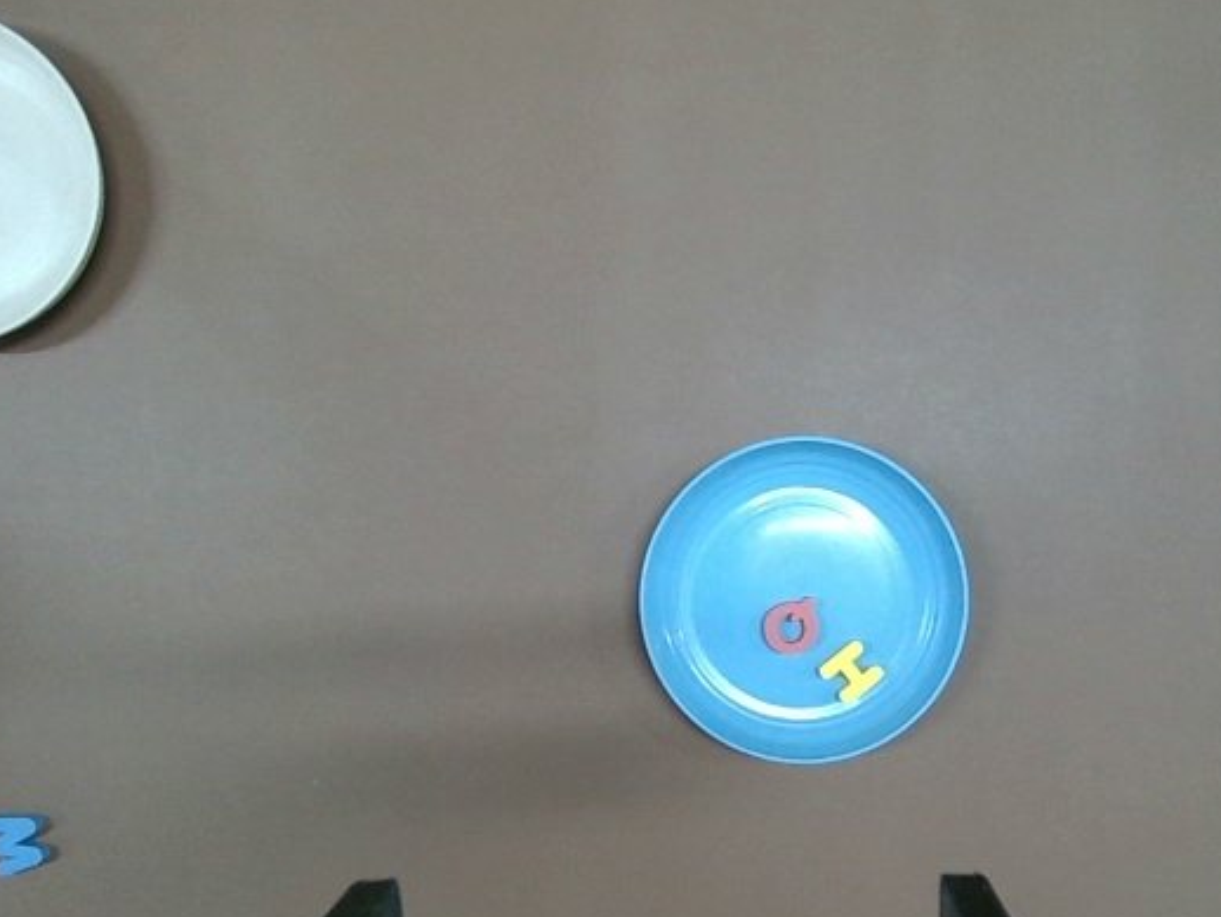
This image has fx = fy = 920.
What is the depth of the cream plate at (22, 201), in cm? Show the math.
Actual span ≈ 15.5 cm
Edge pixels: (40, 53), (40, 317)
Apparent span = 317 − 53 = 264 px
Depth = focal length × actual span ÷ apparent span = 920 × 15.5 ÷ 264 = 54.0 cm
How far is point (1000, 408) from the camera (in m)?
0.56
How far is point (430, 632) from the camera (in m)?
0.57
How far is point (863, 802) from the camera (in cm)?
57.9
